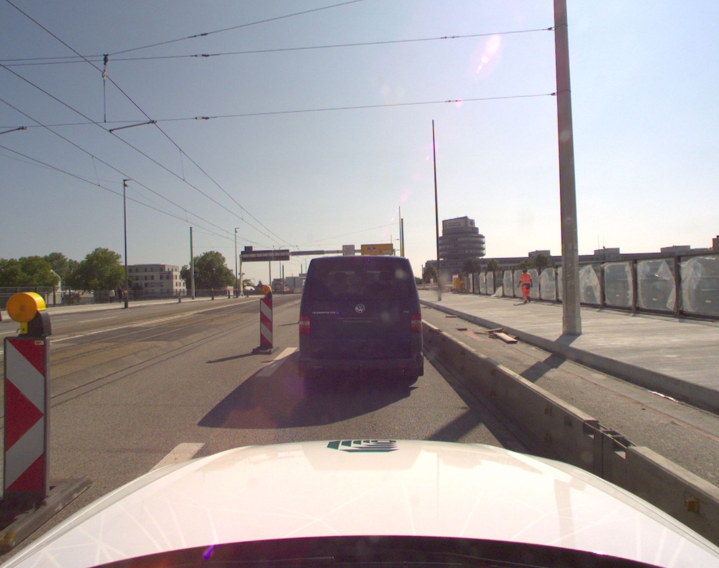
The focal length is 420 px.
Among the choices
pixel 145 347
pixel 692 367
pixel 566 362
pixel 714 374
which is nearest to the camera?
pixel 714 374

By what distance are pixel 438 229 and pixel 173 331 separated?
20053 mm

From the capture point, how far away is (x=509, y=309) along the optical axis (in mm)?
18054

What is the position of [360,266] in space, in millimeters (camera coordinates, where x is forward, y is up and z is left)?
(5940, 240, 0)

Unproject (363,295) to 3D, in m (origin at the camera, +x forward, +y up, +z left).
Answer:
(5.94, -0.16, -0.04)

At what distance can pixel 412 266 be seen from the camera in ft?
19.8

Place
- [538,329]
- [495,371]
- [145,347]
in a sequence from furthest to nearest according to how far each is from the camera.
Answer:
1. [538,329]
2. [145,347]
3. [495,371]

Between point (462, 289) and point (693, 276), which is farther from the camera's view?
point (462, 289)

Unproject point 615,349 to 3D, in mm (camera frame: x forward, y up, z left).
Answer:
(8047, -1217, -4836)

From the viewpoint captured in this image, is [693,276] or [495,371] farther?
[693,276]

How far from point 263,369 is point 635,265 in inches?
535

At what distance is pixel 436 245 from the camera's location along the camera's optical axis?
92.4 feet

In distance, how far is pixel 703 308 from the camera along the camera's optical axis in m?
12.0

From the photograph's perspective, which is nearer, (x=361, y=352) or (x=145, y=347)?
(x=361, y=352)

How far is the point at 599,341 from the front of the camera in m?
9.04

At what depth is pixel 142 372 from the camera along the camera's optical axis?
721 centimetres

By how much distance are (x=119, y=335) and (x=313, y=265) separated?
8.11m

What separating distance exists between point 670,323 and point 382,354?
935 centimetres

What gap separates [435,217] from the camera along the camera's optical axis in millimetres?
28316

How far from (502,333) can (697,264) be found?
232 inches

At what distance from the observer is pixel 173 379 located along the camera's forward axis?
674 cm

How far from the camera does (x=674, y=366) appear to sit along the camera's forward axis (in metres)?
6.46

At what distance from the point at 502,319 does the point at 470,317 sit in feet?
8.88
